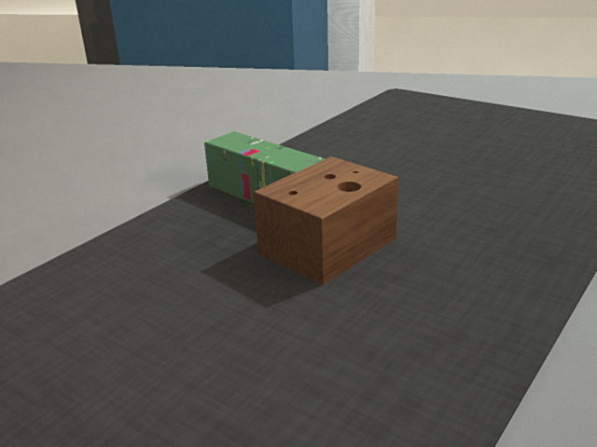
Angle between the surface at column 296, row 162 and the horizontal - 0°
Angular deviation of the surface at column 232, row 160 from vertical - 0°
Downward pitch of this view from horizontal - 28°
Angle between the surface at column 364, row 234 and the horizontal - 90°
